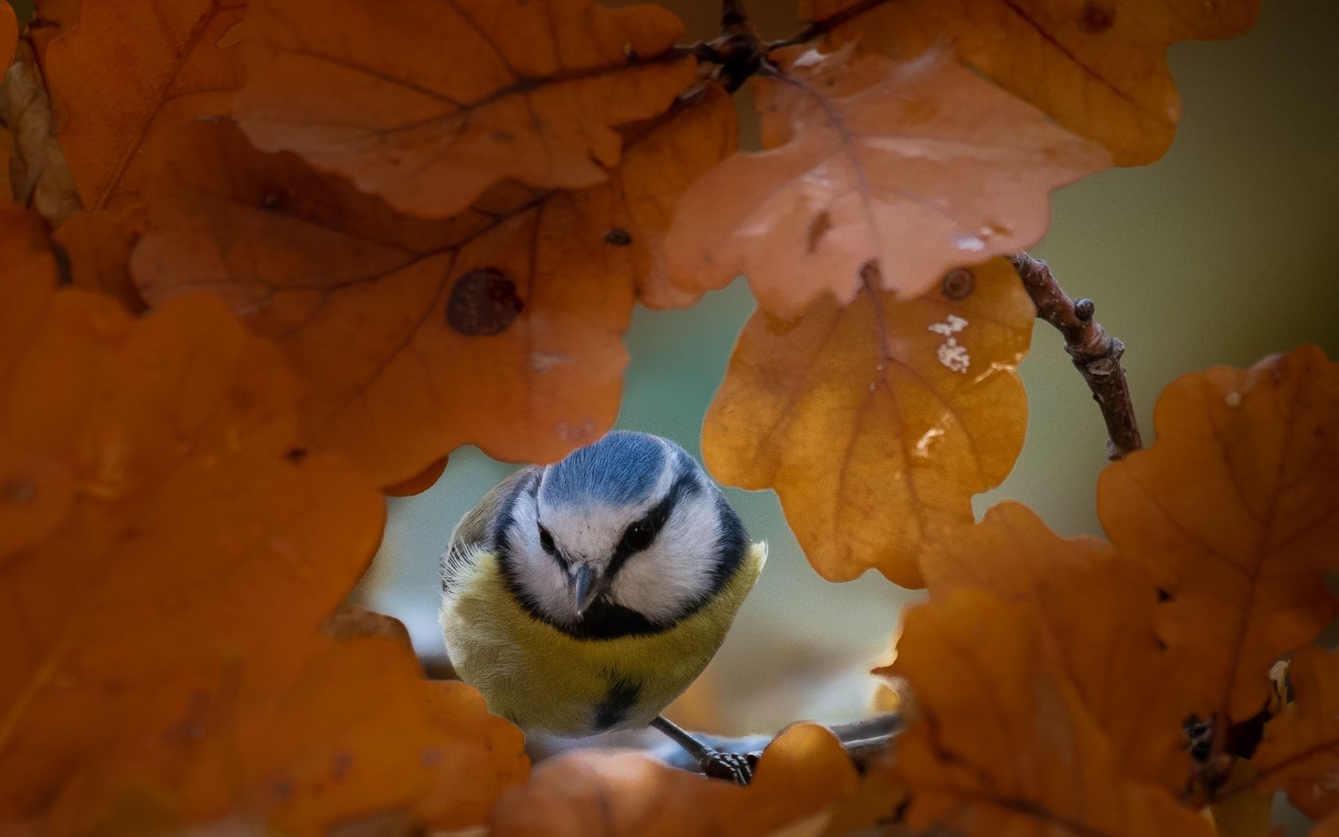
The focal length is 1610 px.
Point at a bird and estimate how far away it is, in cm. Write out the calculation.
Position in the image: (598, 591)
Edges: (478, 690), (719, 489)
Size in pixels = √((719 − 478)² + (690 − 489)²) = 314 px
True size ≈ 5.4 cm
Distance = focal length × true size / size in pixels = 1610 × 5.4 / 314 = 27.7 cm
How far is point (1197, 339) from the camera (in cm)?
25.4
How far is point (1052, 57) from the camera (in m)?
0.147
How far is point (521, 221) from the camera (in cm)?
14.3
